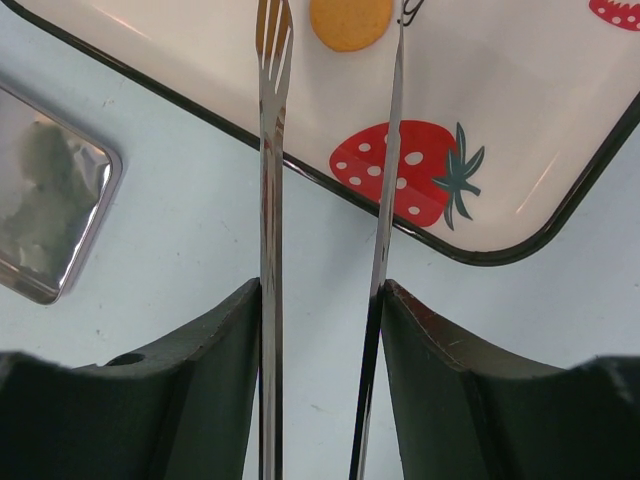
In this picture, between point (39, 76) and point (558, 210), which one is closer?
point (558, 210)

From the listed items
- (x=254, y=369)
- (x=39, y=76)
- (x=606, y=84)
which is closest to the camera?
(x=254, y=369)

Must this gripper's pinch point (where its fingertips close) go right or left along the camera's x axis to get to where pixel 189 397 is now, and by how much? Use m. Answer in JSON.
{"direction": "left", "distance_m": 0.022}

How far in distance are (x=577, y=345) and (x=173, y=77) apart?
29.2 centimetres

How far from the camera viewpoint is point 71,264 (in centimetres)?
25.8

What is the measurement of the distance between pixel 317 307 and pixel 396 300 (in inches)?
5.45

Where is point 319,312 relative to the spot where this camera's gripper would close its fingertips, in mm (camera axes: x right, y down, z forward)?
(-2, 28, 103)

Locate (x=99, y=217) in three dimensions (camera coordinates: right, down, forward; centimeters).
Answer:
(-14.4, -1.6, 24.9)

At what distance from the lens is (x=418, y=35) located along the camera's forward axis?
0.207 m

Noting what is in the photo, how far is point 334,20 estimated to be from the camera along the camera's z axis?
0.205 meters

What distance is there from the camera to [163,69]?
0.221 meters

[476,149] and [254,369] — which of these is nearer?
[254,369]

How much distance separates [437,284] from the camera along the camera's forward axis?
9.49 inches

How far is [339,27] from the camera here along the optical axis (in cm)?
20.6

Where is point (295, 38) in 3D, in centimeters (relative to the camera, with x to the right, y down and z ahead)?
(-1.6, -11.2, 21.3)

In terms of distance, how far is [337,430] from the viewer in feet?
0.895

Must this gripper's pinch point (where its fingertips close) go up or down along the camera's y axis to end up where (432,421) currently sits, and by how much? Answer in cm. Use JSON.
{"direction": "down", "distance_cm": 1.9}

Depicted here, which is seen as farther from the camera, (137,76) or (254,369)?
(137,76)

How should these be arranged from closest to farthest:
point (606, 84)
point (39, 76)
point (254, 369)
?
point (254, 369)
point (606, 84)
point (39, 76)

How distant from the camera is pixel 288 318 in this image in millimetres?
256

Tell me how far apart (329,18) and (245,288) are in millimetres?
155

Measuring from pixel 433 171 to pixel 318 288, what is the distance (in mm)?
99

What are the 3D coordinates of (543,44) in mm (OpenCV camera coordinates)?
(114, -103, 202)

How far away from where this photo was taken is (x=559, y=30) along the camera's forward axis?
20.0cm

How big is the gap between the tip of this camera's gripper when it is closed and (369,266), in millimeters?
98

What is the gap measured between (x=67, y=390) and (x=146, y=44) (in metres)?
0.233

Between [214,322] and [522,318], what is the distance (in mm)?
208
